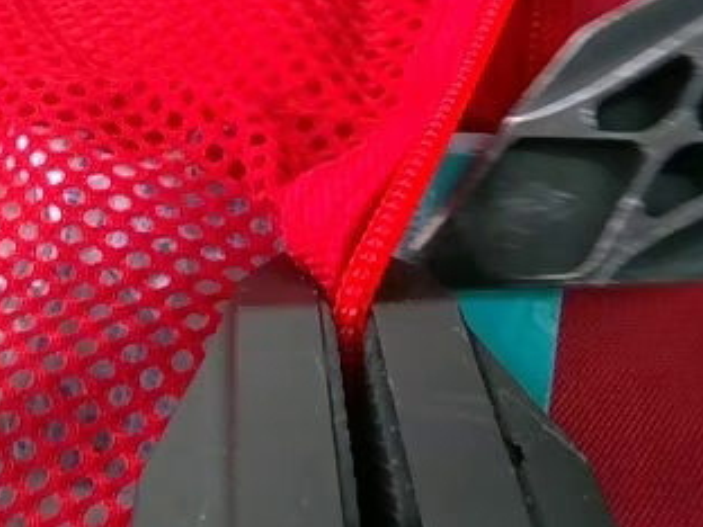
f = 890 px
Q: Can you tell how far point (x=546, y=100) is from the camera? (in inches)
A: 4 inches
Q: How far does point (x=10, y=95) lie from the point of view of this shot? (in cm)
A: 12 centimetres
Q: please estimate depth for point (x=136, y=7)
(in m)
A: 0.13 metres
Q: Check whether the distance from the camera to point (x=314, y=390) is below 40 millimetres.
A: No
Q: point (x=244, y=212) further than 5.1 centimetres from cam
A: Yes
